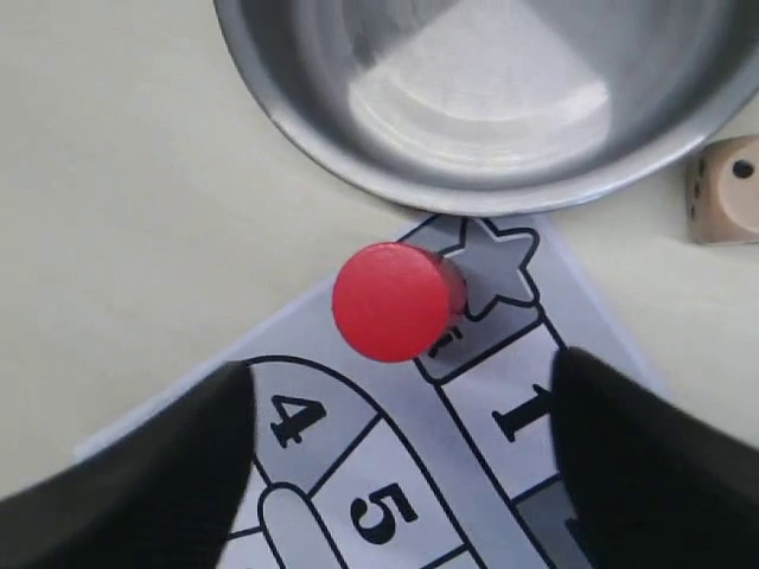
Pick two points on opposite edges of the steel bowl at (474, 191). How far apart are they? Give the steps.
Real span ≈ 13.4 cm
Edge pixels: (262, 107), (741, 107)
Apparent span = 741 − 262 = 479 px
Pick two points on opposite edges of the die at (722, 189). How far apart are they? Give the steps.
Real span ≈ 3.0 cm
Edge pixels: (722, 140), (722, 243)
Apparent span = 243 − 140 = 103 px
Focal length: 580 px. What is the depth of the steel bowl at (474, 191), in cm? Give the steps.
Distance from the camera = focal length × real span ÷ apparent span = 580 × 13.4 ÷ 479 = 16.2 cm
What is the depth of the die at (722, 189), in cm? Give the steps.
Distance from the camera = focal length × real span ÷ apparent span = 580 × 3.0 ÷ 103 = 16.9 cm
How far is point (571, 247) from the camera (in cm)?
20.5
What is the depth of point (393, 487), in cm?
21.7
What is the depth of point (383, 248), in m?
0.164
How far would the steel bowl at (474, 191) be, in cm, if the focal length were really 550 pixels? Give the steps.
Distance from the camera = focal length × real span ÷ apparent span = 550 × 13.4 ÷ 479 = 15.4 cm
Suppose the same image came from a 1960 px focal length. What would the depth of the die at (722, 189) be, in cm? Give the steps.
Distance from the camera = focal length × real span ÷ apparent span = 1960 × 3.0 ÷ 103 = 57.1 cm
